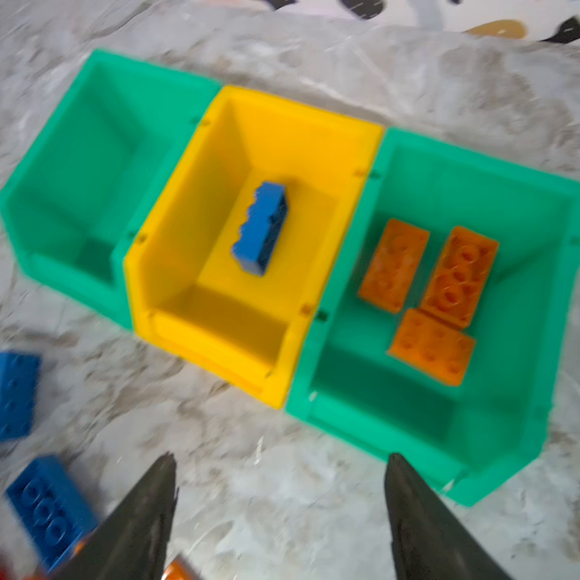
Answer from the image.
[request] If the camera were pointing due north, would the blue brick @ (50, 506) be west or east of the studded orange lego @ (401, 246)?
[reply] West.
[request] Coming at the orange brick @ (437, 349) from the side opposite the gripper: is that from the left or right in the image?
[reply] Right.
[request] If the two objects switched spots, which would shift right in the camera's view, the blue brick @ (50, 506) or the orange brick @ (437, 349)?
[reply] The blue brick.
